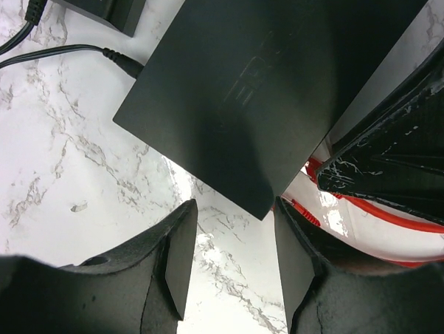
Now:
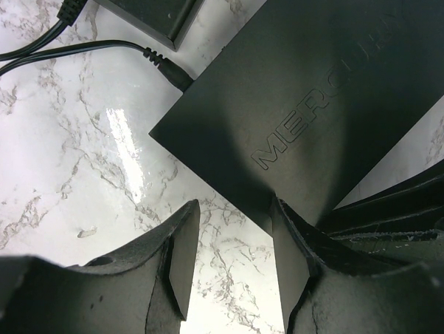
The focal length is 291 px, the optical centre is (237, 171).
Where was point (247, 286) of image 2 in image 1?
[230, 255]
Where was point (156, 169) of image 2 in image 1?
[130, 145]
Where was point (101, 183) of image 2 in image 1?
[86, 162]
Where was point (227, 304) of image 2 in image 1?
[213, 274]
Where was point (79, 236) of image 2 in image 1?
[73, 211]
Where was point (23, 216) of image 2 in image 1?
[29, 195]
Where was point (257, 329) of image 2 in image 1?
[248, 300]
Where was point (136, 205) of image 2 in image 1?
[117, 179]
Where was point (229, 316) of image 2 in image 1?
[217, 286]
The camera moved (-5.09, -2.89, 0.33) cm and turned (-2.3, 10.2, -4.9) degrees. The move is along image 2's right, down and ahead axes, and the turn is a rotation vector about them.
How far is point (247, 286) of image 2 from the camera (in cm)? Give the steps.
In image 1: (230, 255)
Lens distortion: small
With the camera's turn undone = (230, 255) rotated by (2.3, -10.2, 4.9) degrees = (171, 241)
Shift in x = 171 - 247 = -76 px
Pixels from centre = 171 - 237 = -66 px
Depth = (focal length · move right - pixels from centre · move ahead) / shift = (291 · (-5.09) - (-66) · 0.33) / (-76) = (-1481.19 - (-21.78)) / (-76) = -1459.41 / (-76) = 19.2 cm
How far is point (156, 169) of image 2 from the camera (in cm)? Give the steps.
In image 1: (130, 145)
Lens distortion: small
With the camera's turn undone = (130, 145) rotated by (2.3, -10.2, 4.9) degrees = (69, 118)
Shift in x = 69 - 156 = -87 px
Pixels from centre = 69 - 237 = -168 px
Depth = (focal length · move right - pixels from centre · move ahead) / shift = (291 · (-5.09) - (-168) · 0.33) / (-87) = (-1481.19 - (-55.44)) / (-87) = -1425.75 / (-87) = 16.4 cm
